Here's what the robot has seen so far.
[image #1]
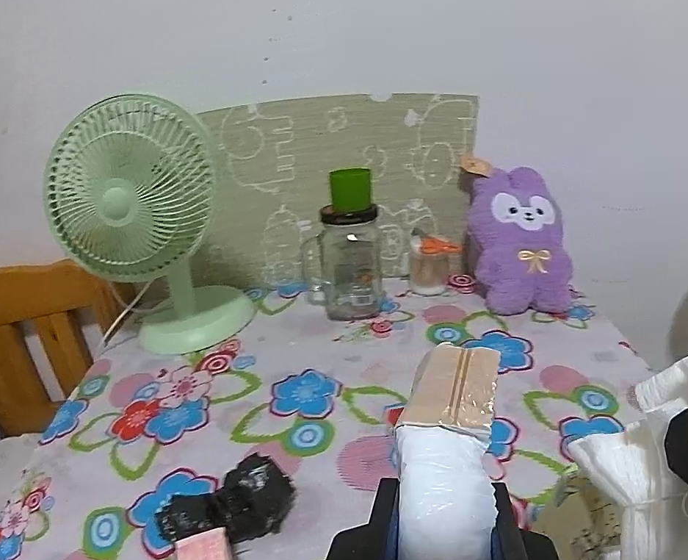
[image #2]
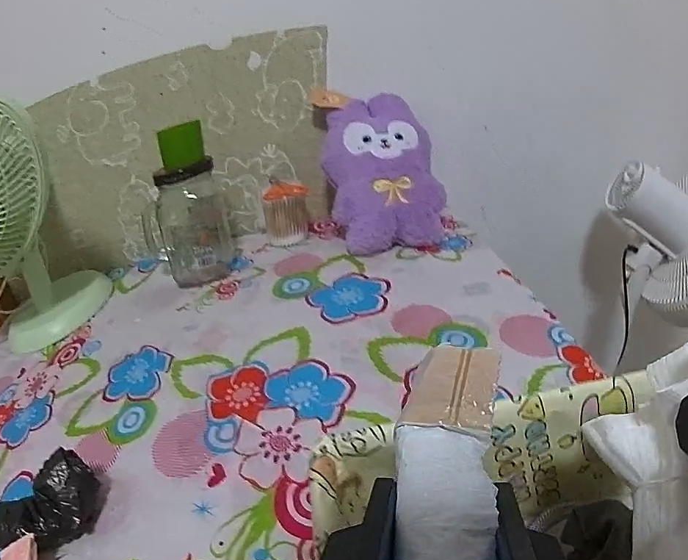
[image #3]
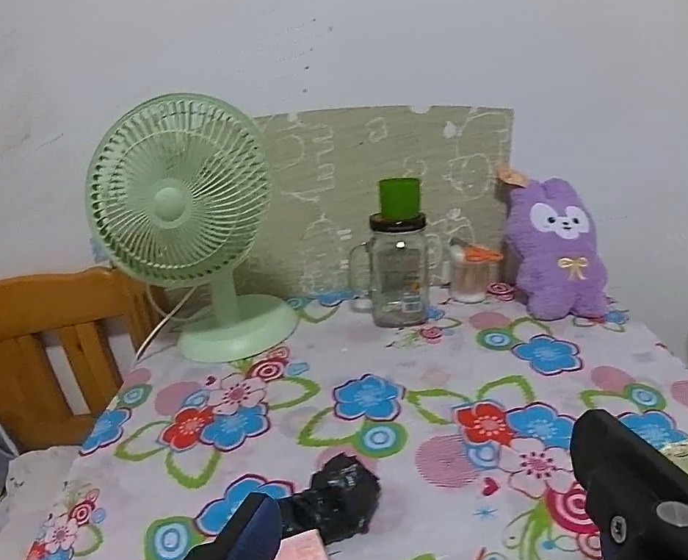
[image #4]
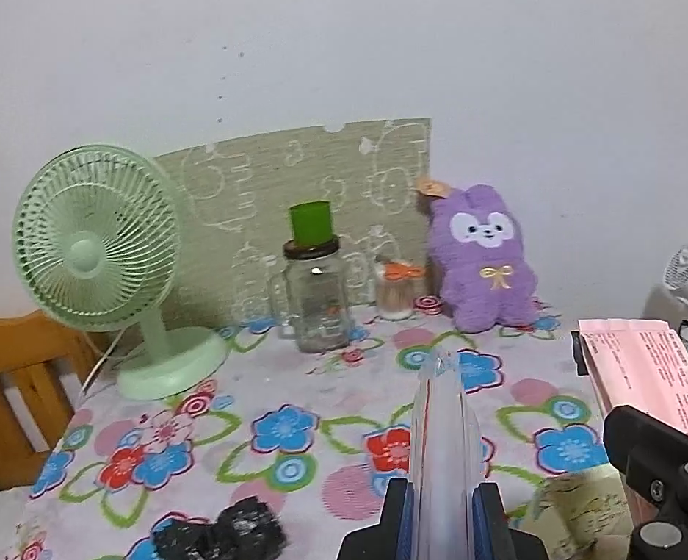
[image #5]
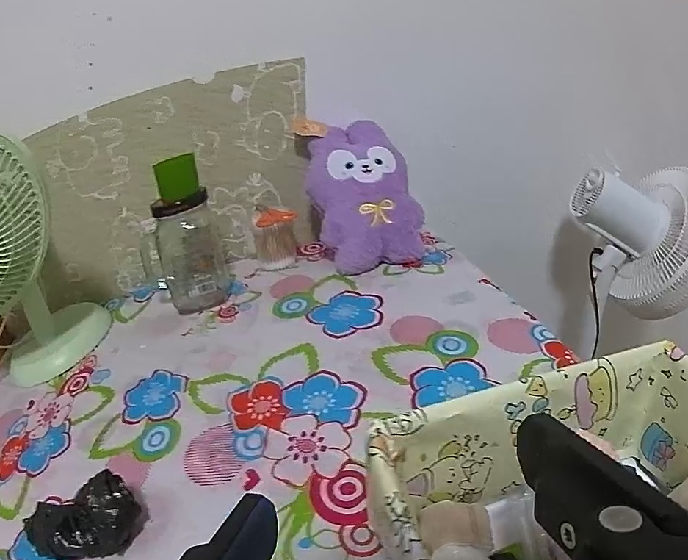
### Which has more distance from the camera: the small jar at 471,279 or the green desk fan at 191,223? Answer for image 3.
the small jar

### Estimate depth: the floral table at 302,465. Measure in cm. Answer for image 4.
38.7 cm

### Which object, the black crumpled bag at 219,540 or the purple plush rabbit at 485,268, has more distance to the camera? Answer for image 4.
the purple plush rabbit

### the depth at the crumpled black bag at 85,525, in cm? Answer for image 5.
24.3 cm

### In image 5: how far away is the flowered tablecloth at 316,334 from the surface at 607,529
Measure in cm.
41.3 cm

